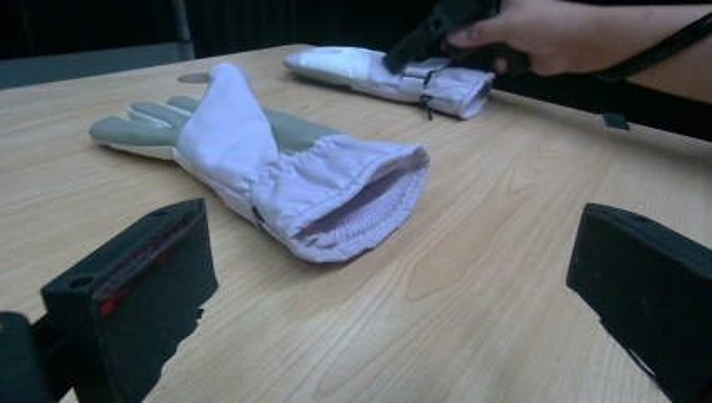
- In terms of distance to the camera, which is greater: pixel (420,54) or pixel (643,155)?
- pixel (420,54)
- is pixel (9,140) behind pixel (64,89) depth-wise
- no
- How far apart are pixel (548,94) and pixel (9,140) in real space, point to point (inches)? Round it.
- 22 inches
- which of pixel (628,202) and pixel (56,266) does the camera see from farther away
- pixel (628,202)
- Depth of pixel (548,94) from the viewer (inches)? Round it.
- 18 inches
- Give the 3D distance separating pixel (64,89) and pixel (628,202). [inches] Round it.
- 21 inches
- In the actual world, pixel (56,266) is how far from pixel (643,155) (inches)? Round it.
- 17 inches
